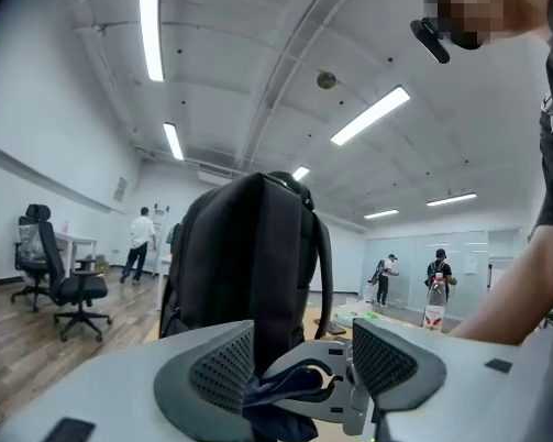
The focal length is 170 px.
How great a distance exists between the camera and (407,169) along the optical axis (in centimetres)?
338.0

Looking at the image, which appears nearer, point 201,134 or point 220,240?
point 220,240

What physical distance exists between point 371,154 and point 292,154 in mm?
1867

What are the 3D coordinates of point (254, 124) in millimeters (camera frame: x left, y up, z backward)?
(449, 1820, -3001)

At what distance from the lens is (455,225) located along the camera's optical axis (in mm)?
3180

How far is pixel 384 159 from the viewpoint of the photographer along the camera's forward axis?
3360 millimetres

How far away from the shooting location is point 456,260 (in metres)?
2.894

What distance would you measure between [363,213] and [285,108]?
16.420ft

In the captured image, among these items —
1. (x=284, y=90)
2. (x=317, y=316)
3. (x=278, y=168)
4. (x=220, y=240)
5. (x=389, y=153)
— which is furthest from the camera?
(x=278, y=168)

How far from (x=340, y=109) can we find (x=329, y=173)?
215.8cm

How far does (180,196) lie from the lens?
4.399 metres

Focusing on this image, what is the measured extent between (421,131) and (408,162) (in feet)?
3.345

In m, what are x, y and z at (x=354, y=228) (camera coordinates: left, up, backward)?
(-3.065, -0.242, -6.098)

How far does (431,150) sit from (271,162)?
12.871ft

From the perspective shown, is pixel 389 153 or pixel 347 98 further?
pixel 389 153

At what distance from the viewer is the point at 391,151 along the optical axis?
9.912 ft

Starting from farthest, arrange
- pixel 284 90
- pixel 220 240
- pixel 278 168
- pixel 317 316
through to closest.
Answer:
pixel 278 168, pixel 284 90, pixel 317 316, pixel 220 240

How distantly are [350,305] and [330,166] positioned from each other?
13.420ft

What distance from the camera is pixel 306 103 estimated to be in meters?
2.560

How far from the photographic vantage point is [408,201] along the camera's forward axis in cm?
475.7

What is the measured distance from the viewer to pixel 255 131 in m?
3.382

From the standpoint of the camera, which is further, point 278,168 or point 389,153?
point 278,168

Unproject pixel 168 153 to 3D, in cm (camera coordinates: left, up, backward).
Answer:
(273.2, 173.0, -385.2)
